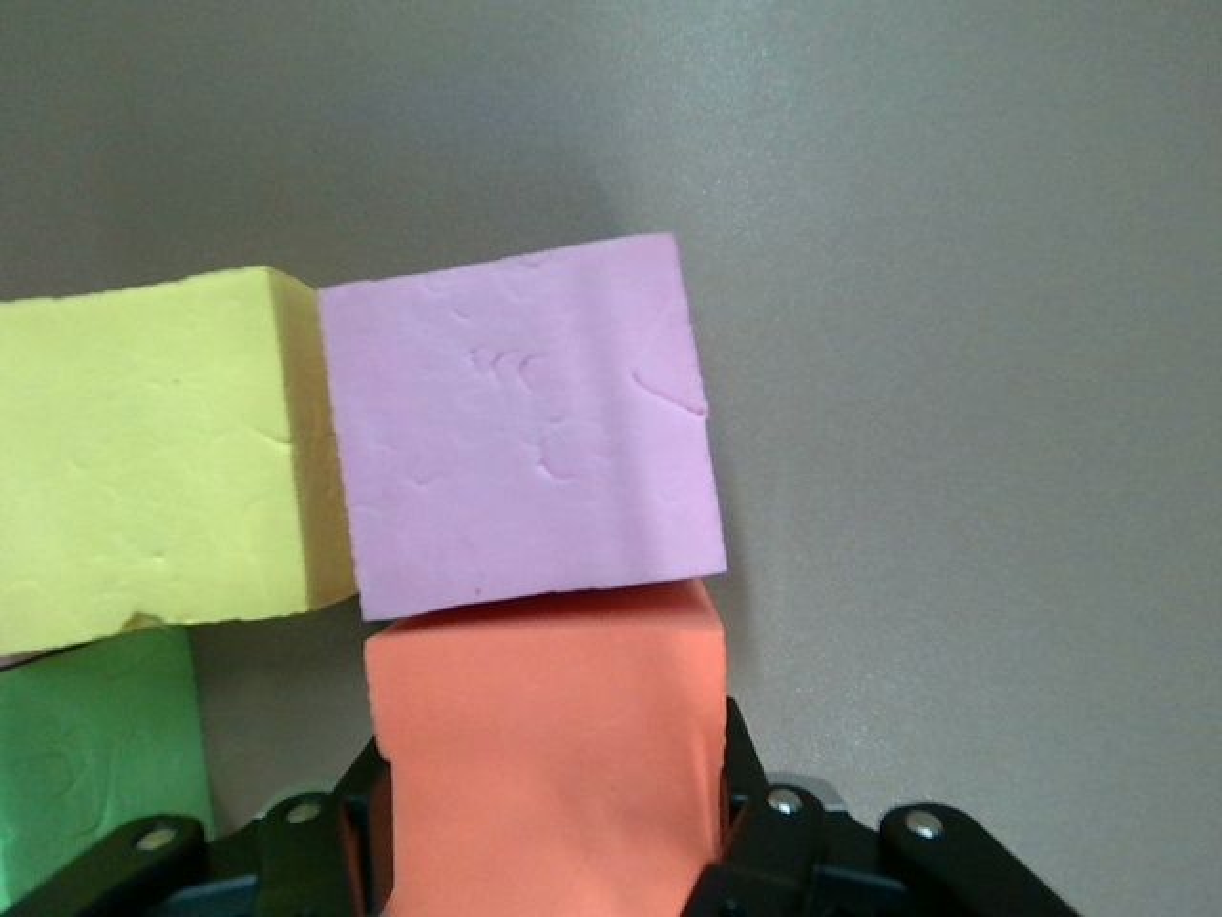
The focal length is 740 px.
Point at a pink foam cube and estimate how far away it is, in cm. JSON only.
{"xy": [520, 405], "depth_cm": 12.8}
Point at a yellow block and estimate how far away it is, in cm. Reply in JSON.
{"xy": [172, 495], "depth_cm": 12.8}
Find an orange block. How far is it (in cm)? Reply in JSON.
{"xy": [548, 726], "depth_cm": 12.1}
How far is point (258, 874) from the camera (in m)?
0.098
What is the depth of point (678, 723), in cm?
12.1
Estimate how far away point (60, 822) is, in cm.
14.0
